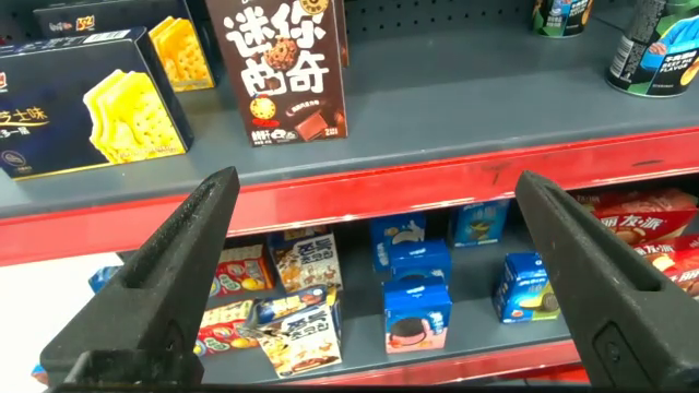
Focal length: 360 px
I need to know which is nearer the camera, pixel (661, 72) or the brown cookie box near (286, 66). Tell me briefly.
the brown cookie box near (286, 66)
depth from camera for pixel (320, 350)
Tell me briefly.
54.7 cm from the camera.
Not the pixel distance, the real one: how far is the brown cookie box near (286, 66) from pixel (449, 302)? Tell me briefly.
Around 38.5 cm, point to point.
